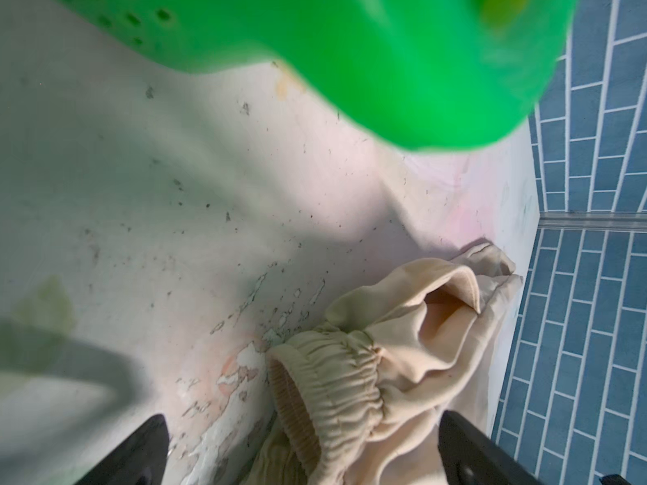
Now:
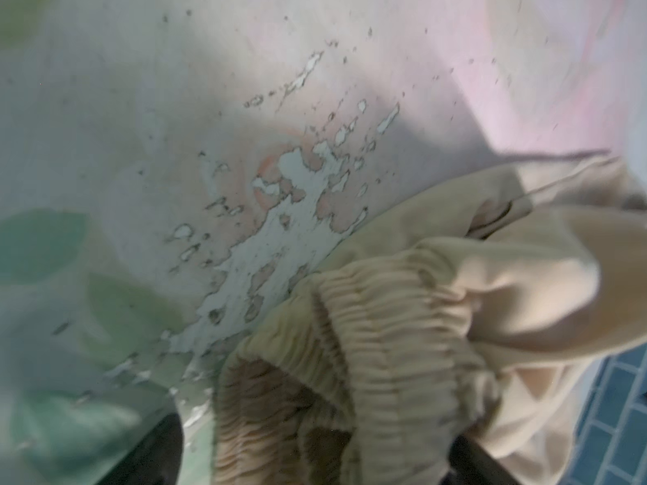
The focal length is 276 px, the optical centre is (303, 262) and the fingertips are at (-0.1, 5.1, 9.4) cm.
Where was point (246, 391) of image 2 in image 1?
out of view
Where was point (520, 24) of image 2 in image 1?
[406, 191]
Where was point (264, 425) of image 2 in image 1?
out of view
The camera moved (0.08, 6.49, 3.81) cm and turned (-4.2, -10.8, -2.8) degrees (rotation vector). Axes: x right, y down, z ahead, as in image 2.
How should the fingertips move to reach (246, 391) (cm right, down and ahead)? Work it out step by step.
In image 1: out of view, so can't triangulate
Depth ≈ 10.4 cm
Right of the camera ≈ -2.1 cm
Down from the camera ≈ 4.5 cm
From the fingertips = (right, down, depth) - fingertips = (-2.1, 4.5, 10.4) - (-0.1, 5.1, 9.4) = (-2.0, -0.6, 1.0) cm
If I closed now, would that point be between the fingertips? maybe
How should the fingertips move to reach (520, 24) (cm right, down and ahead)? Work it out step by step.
In image 1: (406, 191)
Lens distortion: small
Corrected for the turn = (406, 191) rotated by (4.2, 10.8, 2.8) degrees = (478, 168)
Disparity in y = 168 - 24 = 144 px
Pixels from centre = 168 - 262 = -94 px
Depth = (focal length * move down - pixels from centre * move ahead) / disparity = (276 * 6.49 - (-94) * 3.81) / 144 = (1791.24 - (-358.14)) / 144 = 2149.38 / 144 = 14.9 cm
Right of the camera ≈ 11.7 cm
Down from the camera ≈ -12.1 cm
From the fingertips = (right, down, depth) - fingertips = (11.7, -12.1, 14.9) - (-0.1, 5.1, 9.4) = (11.8, -17.2, 5.5) cm
If I closed now, would that point be between the fingertips? no
